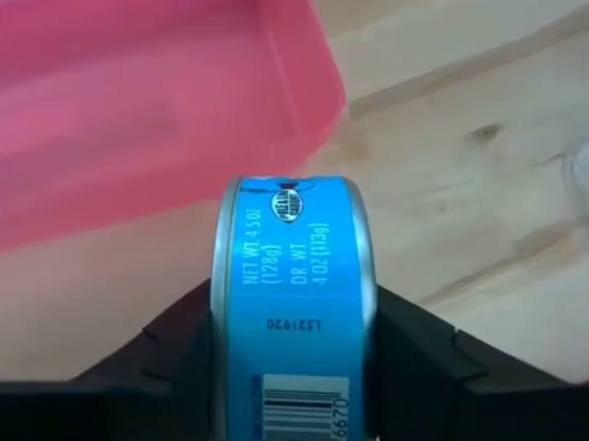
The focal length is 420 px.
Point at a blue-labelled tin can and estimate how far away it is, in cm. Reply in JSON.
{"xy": [292, 274], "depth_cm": 8.4}
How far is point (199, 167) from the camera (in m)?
0.24
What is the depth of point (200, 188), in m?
0.23
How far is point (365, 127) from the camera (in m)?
0.24
